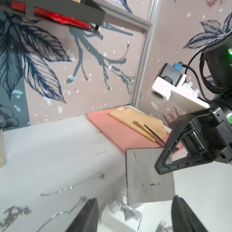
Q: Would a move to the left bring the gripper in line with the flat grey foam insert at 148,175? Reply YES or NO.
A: NO
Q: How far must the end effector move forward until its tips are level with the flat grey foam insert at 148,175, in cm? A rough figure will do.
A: Ignoring sideways offset, the flat grey foam insert at 148,175 is ahead of the fingertips along the gripper's pointing direction by 9 cm.
